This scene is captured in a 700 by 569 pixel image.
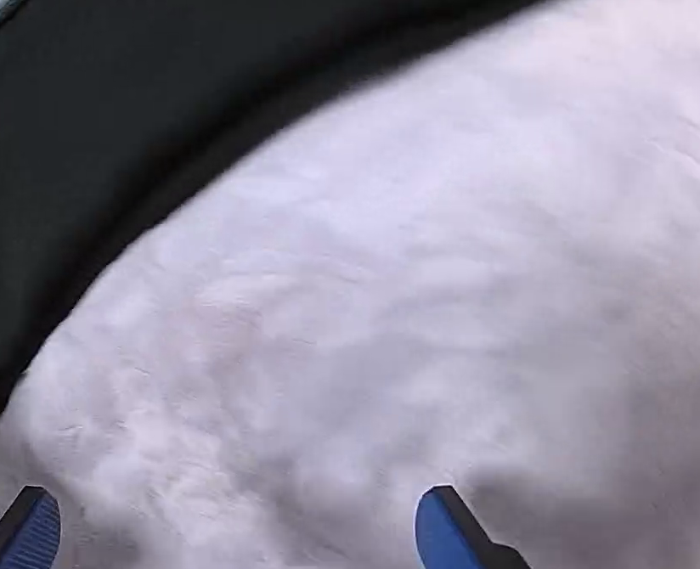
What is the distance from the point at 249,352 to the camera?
155mm

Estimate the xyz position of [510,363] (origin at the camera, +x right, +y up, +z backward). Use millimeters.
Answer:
(45, -20, -139)

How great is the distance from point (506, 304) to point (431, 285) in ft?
0.070

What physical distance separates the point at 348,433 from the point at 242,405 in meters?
0.035

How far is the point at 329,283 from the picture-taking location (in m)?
0.148

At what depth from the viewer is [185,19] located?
15.1 centimetres

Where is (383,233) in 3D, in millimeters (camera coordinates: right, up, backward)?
(9, 14, -144)

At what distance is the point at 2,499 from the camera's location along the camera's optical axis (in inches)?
7.30

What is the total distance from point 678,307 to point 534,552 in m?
0.081

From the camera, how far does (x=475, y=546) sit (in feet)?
0.301

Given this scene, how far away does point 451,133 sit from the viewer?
0.471 ft

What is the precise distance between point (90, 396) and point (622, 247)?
17.9 centimetres

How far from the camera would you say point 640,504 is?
128 mm

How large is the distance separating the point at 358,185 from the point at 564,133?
0.062 metres

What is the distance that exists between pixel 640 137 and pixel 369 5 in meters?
0.084

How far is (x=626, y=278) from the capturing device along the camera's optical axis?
0.435 ft

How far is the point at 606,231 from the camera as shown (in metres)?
0.135

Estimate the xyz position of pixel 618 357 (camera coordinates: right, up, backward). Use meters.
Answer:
(0.077, -0.018, -0.133)
